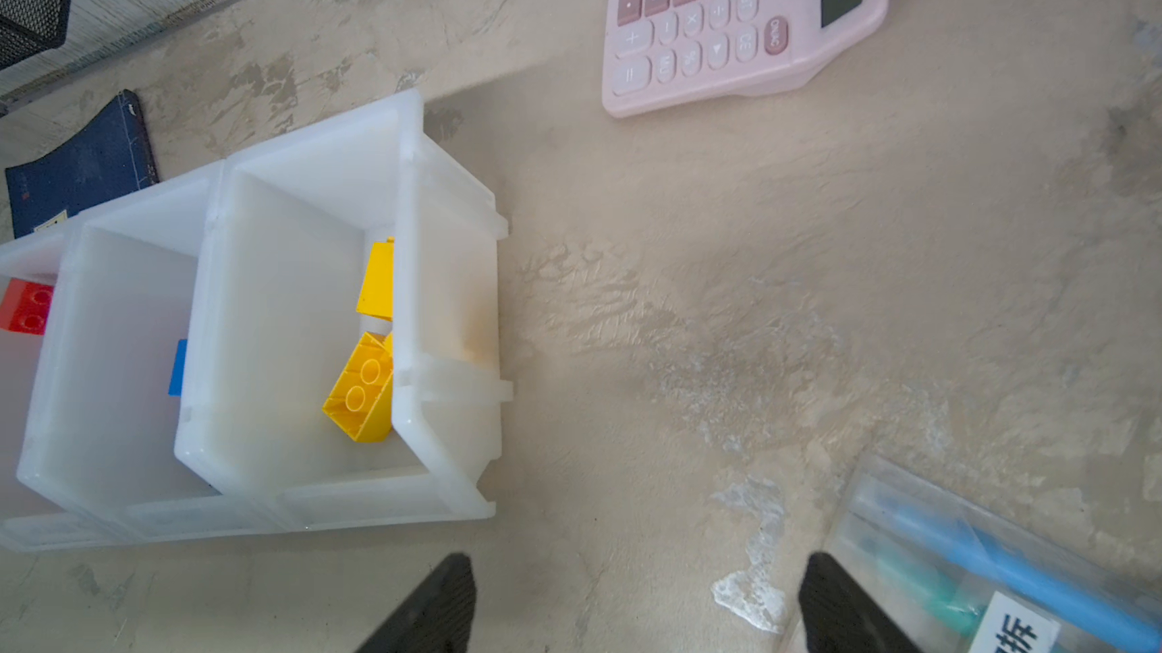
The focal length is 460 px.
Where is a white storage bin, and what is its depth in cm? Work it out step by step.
Pixel: (447, 263)
Edges: (235, 154), (264, 534)
Span in the image = sqrt((264 - 235)^2 + (534 - 154)^2) = 381 px
Actual span ≈ 18.5 cm
Depth = focal length * actual span / span in the image = 460 * 18.5 / 381 = 22.3 cm
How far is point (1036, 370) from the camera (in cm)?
18.4
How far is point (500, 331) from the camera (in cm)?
26.2
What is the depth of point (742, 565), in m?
0.202
